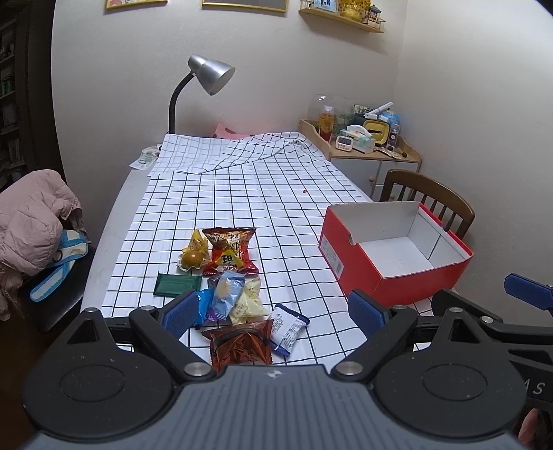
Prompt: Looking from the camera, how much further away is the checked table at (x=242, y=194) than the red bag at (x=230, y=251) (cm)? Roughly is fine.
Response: 29

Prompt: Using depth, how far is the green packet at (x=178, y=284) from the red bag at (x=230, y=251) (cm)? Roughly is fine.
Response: 11

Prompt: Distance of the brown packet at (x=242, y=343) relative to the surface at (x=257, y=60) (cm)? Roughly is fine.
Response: 117

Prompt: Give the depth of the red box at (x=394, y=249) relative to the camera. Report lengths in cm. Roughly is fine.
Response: 60

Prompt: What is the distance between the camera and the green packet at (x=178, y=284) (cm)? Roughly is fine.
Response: 44

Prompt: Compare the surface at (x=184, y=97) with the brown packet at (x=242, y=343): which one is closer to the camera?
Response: brown packet at (x=242, y=343)

